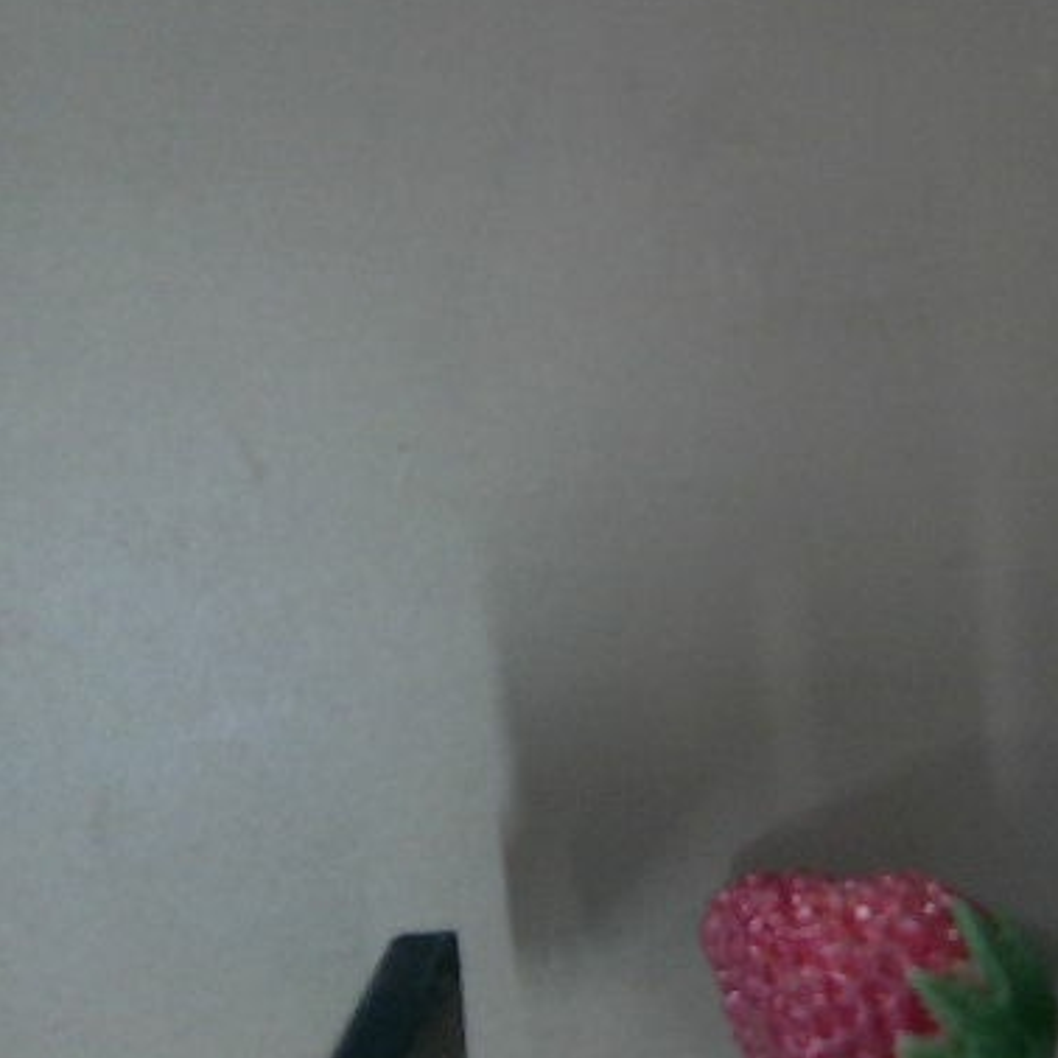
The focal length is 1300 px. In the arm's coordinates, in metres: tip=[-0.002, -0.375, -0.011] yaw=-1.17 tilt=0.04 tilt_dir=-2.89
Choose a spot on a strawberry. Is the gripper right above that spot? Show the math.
Strawberry: pixel (894, 1017)
Where the gripper would land: (813, 970)
Gap right in the image ~ 0.007 m
Gap up in the image ~ 0.008 m (as if seen from straight overhead; perspective puts the point's pixel below the landing spot)
Image right, in the arm's axes = (cos(yaw), sin(yaw)) = (cos(-1.17), sin(-1.17)) = (0.390, -0.921)
Image up, in the arm's axes = (-sin(yaw), cos(yaw)) = (0.921, 0.390)
Move = gap right * image right + gap up * image up = 0.007 * (0.390, -0.921) + 0.008 * (0.921, 0.390) = (0.010, -0.003) m
Goal = tip + move = (-0.002, -0.375) + (0.010, -0.003) = (0.008, -0.378) m
Distance to move = sqrt(0.010**2 + (-0.003)**2) = 0.010 m
Lined up (within 0.02 m)? 0.010 < 0.02, so yes
